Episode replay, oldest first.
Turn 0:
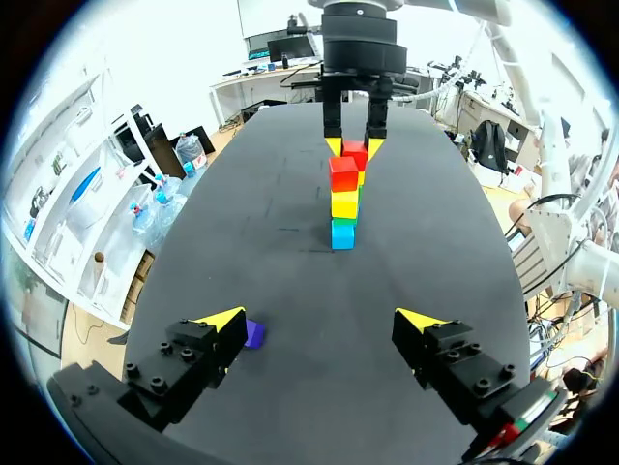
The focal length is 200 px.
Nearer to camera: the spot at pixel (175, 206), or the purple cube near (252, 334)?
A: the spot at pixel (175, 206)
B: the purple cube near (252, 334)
B
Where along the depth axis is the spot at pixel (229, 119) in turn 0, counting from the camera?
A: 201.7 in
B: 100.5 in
B
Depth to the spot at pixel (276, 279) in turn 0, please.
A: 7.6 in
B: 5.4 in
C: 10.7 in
C
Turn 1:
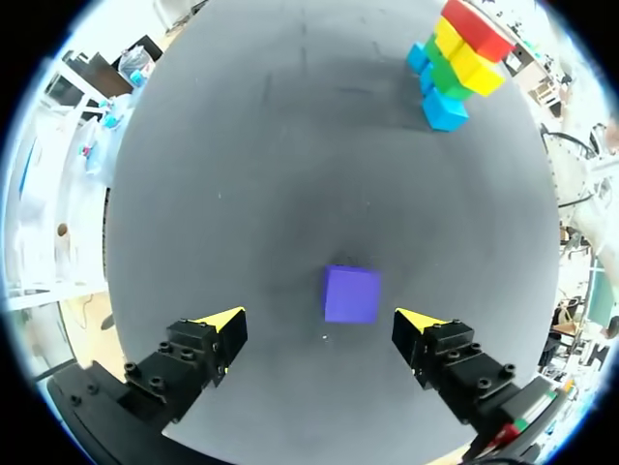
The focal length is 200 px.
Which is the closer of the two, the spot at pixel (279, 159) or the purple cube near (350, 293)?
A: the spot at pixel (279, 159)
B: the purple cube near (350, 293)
B
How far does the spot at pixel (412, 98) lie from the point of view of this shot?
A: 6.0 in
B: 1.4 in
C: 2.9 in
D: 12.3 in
A
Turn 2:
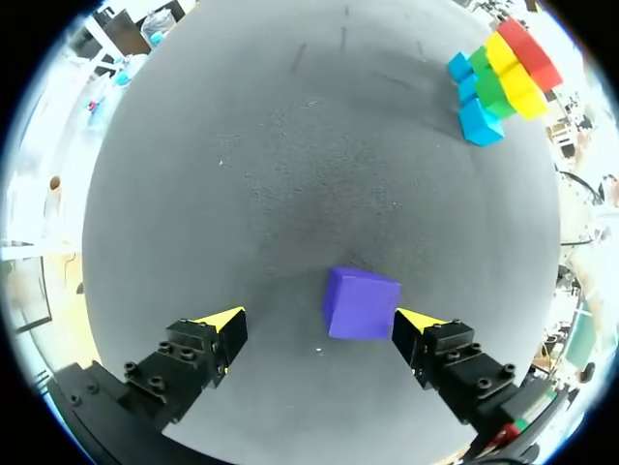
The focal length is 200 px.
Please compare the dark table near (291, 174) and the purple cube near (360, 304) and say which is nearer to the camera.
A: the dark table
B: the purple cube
B
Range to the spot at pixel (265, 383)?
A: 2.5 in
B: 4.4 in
B
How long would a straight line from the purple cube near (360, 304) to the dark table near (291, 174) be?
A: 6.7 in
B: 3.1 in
B
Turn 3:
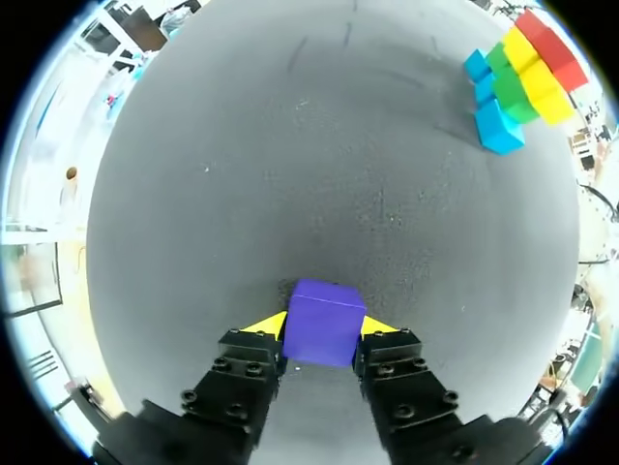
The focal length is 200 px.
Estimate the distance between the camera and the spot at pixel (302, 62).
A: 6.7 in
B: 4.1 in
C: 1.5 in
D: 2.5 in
B
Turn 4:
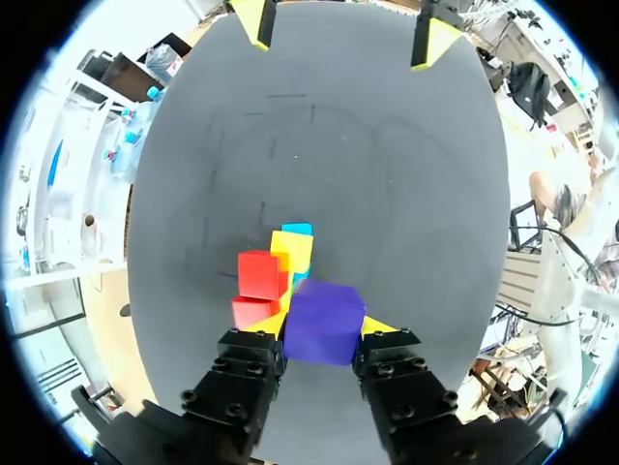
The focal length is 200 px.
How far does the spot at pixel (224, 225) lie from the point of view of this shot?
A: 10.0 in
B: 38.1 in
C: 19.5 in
A
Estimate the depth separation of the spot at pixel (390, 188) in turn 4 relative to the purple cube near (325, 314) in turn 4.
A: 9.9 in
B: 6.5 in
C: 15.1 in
B
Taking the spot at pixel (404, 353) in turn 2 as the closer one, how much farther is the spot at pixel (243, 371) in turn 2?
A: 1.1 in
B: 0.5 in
A
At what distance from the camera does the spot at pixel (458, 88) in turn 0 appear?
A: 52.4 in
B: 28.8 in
A
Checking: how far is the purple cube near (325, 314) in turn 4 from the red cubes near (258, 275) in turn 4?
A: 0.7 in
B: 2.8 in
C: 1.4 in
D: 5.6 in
B
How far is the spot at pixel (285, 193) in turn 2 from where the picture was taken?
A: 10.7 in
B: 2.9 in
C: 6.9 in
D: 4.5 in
D
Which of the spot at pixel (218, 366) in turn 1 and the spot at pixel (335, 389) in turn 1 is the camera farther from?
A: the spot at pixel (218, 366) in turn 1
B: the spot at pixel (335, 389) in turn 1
B
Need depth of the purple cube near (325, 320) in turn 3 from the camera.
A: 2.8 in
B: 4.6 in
A
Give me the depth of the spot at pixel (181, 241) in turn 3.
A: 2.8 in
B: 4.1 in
B
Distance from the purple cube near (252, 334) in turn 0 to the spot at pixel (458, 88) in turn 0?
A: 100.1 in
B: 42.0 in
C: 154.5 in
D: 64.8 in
A
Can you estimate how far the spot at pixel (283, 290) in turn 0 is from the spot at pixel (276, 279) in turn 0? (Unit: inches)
0.8 in
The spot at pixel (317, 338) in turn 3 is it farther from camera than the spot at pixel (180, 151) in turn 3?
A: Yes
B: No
B
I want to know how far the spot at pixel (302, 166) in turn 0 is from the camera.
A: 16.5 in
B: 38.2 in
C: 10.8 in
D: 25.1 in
A
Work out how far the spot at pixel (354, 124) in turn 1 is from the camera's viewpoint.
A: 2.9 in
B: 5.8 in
B
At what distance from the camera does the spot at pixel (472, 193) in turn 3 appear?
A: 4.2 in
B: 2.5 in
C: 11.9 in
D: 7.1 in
A
